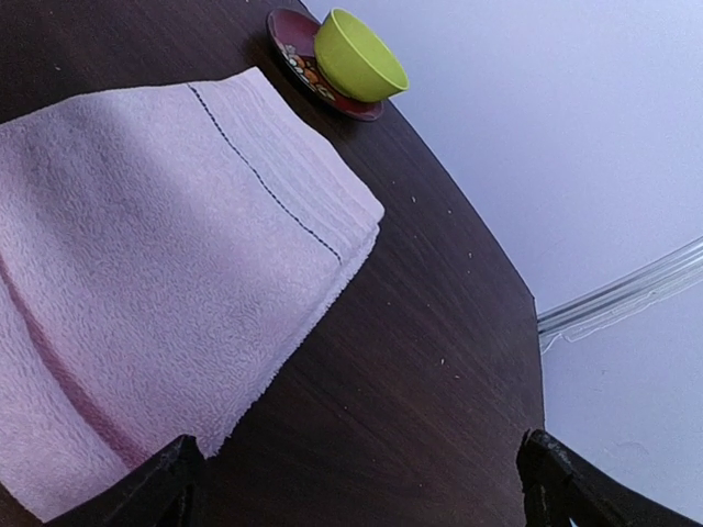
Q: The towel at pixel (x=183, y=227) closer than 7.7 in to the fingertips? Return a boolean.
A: true
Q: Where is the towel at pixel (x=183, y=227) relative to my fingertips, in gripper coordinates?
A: 0.077 m to the left, then 0.040 m up, then 0.080 m forward
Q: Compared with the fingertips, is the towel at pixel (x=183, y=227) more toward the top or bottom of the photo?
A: top
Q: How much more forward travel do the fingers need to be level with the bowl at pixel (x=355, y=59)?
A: 0.281 m
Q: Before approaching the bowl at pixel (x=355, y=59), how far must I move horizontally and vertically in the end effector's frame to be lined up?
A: 0.004 m to the left, then 0.131 m up
